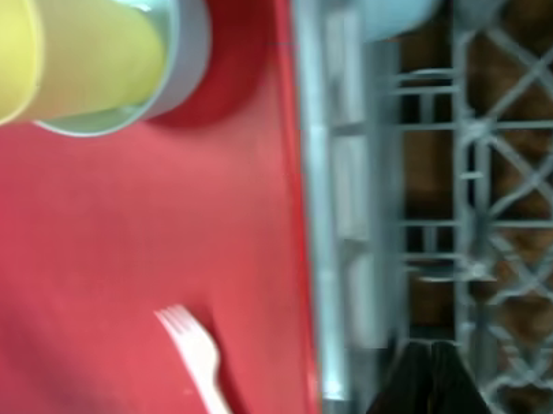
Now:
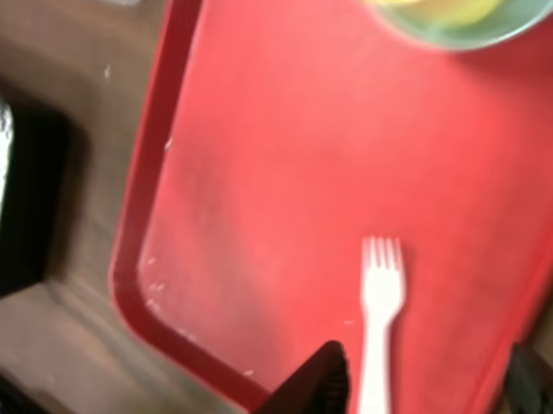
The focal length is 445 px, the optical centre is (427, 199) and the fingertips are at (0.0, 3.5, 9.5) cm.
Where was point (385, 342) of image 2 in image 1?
[219, 393]
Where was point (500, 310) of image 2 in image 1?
[296, 323]
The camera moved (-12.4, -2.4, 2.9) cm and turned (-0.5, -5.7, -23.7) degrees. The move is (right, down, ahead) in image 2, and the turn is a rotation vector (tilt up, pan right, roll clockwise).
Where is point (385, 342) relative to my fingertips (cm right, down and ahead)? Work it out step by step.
Same point in image 1: (219, 393)
Lens distortion: small
Corrected for the turn = (219, 393) rotated by (0.5, 5.7, 23.7) degrees = (215, 293)
Parallax in x = 215 − 385 = -170 px
Pixels from centre = 215 − 427 = -212 px
Depth = (focal length × move right − pixels from centre × move ahead) ÷ parallax = (445 × (-12.4) − (-212) × 2.9) ÷ (-170) = (-5518 − (-614.8)) ÷ (-170) = -4903.2 ÷ (-170) = 28.8 cm
Right of the camera = (x − centre x) × depth ÷ focal length = (385 − 427) × 28.8 ÷ 445 = -2.7 cm
Down from the camera = (y − centre y) × depth ÷ focal length = (342 − 199) × 28.8 ÷ 445 = 9.3 cm
Offset = (right, down, depth) − fingertips = (-2.7, 9.3, 28.8) − (0.0, 3.5, 9.5) = (-2.7, 5.8, 19.3) cm
Between the fingers? no
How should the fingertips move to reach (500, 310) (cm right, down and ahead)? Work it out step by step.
Same point in image 1: (296, 323)
Lens distortion: small
Corrected for the turn = (296, 323) rotated by (0.5, 5.7, 23.7) degrees = (305, 263)
Parallax in x = 305 − 500 = -195 px
Pixels from centre = 305 − 427 = -122 px
Depth = (focal length × move right − pixels from centre × move ahead) ÷ parallax = (445 × (-12.4) − (-122) × 2.9) ÷ (-195) = (-5518 − (-353.8)) ÷ (-195) = -5164.2 ÷ (-195) = 26.5 cm
Right of the camera = (x − centre x) × depth ÷ focal length = (500 − 427) × 26.5 ÷ 445 = 4.3 cm
Down from the camera = (y − centre y) × depth ÷ focal length = (310 − 199) × 26.5 ÷ 445 = 6.6 cm
Offset = (right, down, depth) − fingertips = (4.3, 6.6, 26.5) − (0.0, 3.5, 9.5) = (4.3, 3.1, 17.0) cm
Between the fingers? no
